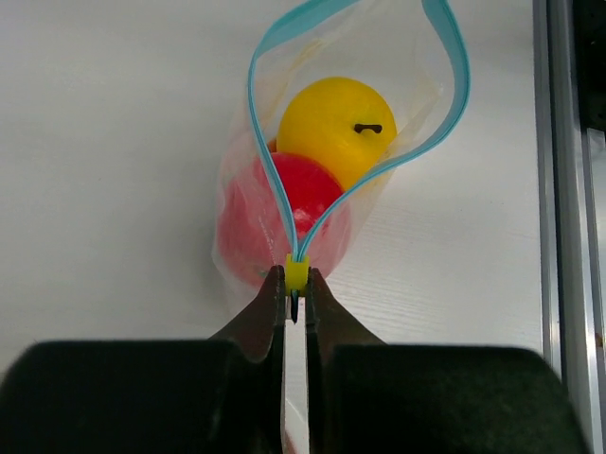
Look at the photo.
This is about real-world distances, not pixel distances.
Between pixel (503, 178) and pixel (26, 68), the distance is 44 centimetres.
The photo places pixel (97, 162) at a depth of 29 centimetres.
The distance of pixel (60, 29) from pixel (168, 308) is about 26 centimetres.
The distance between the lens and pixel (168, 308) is 27 centimetres.
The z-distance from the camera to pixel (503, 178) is 36 centimetres.
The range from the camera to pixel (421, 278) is 32 centimetres.
